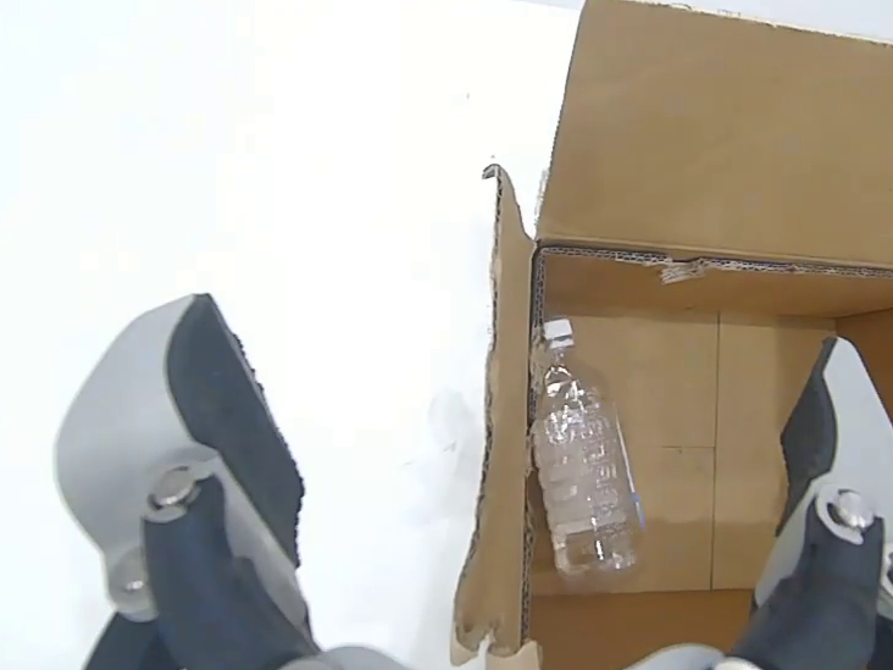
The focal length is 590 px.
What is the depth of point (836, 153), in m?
0.272
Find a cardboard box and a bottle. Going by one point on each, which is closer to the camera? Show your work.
Cardboard box: at (750, 190), depth ≈ 28.6 cm
Bottle: at (577, 442), depth ≈ 42.2 cm
Compare the depths: 28.6 < 42.2
Closer: cardboard box
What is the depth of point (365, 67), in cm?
46.3
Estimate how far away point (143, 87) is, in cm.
43.2
